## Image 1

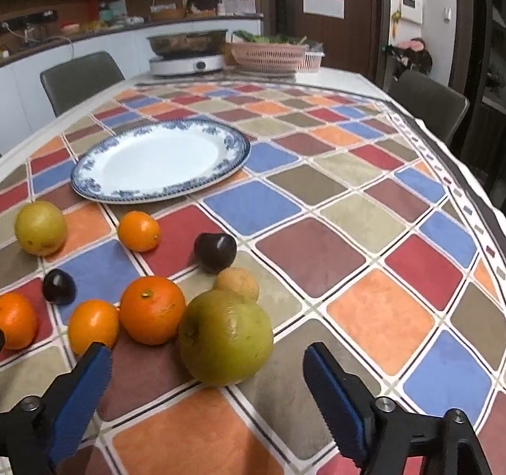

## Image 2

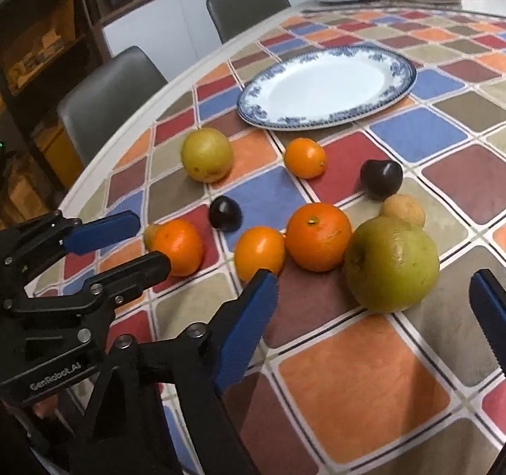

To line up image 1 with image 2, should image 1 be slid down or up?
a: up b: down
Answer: a
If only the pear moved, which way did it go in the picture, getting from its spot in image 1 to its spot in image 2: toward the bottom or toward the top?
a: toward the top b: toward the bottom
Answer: a
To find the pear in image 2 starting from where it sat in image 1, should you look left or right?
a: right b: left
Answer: a
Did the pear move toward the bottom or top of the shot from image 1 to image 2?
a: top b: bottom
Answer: a
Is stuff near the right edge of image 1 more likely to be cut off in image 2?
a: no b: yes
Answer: b
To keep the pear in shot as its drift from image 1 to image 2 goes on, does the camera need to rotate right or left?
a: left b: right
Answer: b
